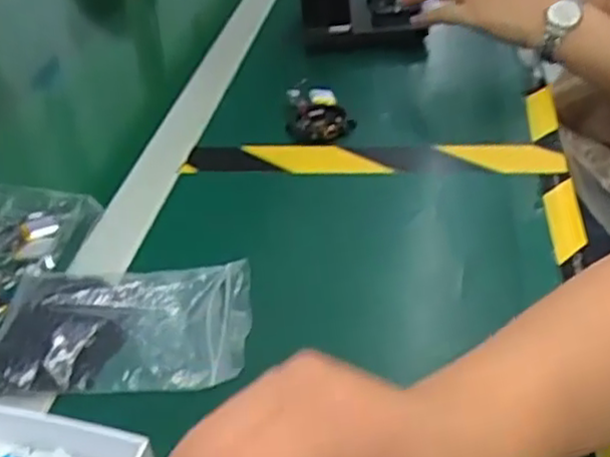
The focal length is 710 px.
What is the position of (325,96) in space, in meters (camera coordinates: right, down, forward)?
(0.018, -0.116, 0.620)

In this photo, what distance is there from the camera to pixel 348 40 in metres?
0.723

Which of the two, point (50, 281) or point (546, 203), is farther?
point (546, 203)

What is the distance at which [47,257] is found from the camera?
480mm

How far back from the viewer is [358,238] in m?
0.616

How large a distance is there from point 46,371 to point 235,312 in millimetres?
108

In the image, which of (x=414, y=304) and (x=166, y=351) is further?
(x=414, y=304)

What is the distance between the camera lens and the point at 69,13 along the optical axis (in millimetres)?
1837

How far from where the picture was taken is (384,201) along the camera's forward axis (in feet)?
1.891

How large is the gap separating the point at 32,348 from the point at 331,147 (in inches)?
11.01

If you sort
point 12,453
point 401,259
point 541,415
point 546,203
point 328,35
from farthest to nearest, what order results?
point 328,35 → point 401,259 → point 546,203 → point 12,453 → point 541,415

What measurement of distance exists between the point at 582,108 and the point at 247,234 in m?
0.412

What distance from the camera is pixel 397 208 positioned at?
1.911 feet

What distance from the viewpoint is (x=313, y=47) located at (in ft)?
2.284

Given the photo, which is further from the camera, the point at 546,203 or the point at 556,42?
the point at 556,42

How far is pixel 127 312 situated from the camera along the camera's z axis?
0.420 metres

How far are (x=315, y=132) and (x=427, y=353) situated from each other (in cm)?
27.3

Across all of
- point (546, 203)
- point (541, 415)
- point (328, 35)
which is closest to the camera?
point (541, 415)

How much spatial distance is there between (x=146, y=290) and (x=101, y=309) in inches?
1.16

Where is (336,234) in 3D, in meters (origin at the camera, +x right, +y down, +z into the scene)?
(0.027, 0.005, 0.610)

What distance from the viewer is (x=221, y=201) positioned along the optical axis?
1.883 feet

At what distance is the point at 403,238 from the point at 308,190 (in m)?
0.107

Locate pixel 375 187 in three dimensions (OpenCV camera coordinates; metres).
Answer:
(0.056, -0.032, 0.559)
